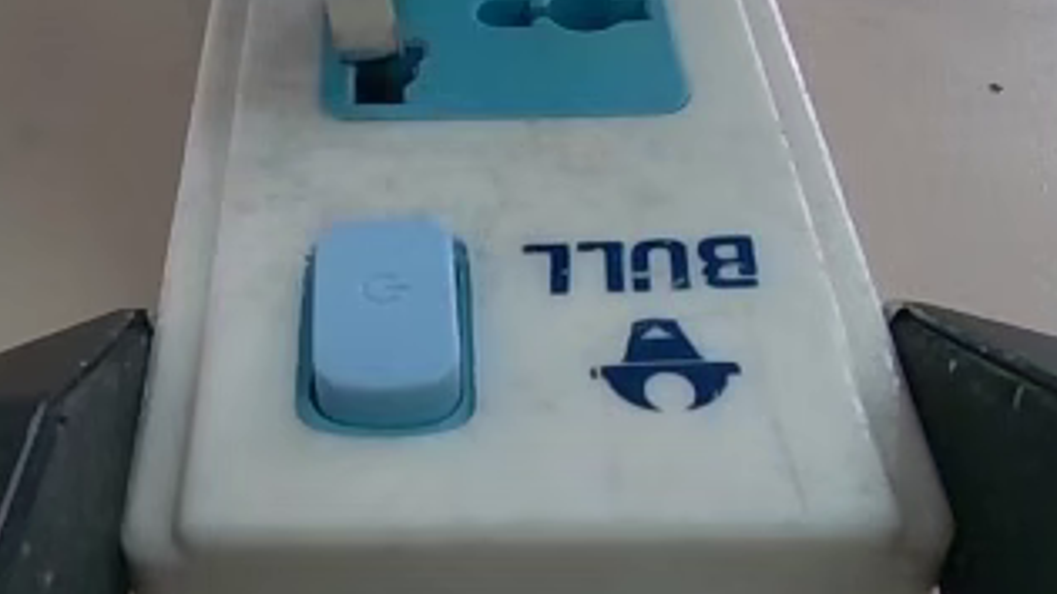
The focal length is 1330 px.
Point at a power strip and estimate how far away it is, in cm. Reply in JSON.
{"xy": [659, 474], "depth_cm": 9.1}
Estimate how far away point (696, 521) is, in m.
0.089
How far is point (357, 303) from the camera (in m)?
0.099
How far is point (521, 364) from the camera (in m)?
0.099
